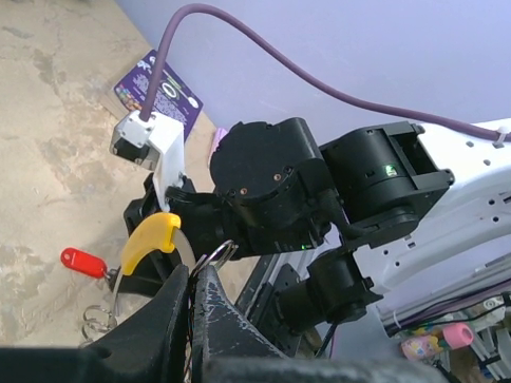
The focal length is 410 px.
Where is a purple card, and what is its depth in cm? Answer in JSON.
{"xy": [176, 101], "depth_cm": 67.1}
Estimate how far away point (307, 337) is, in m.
0.608
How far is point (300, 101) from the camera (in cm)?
75.2
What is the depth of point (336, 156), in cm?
28.6
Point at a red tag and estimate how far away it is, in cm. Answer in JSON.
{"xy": [76, 260], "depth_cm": 39.2}
